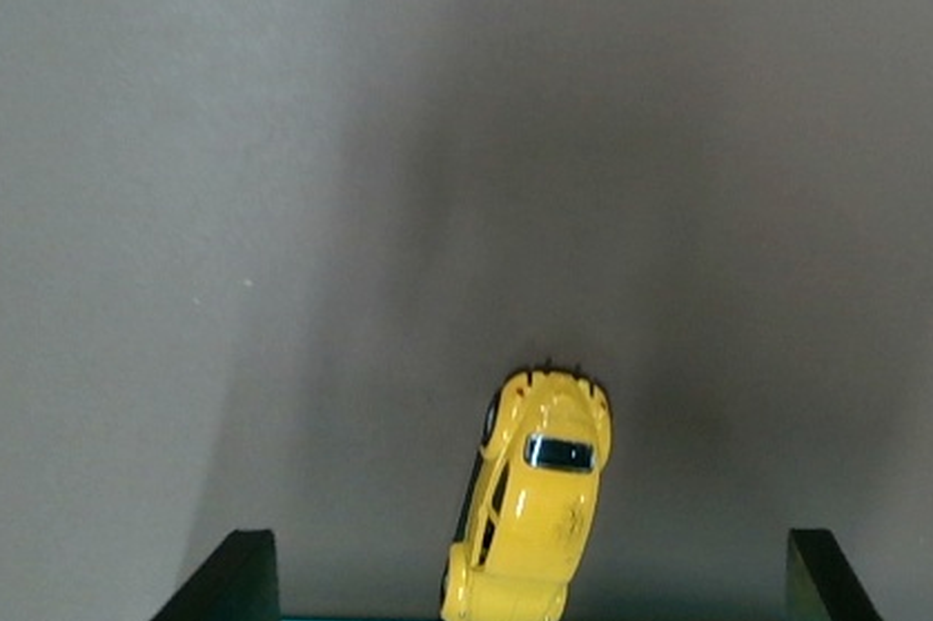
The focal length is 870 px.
If the end effector travels 10 centimetres straight along where it's pointed, does it stop short of the yellow beetle car? Yes.
quick check: the yellow beetle car left or right of the tool tip Left.
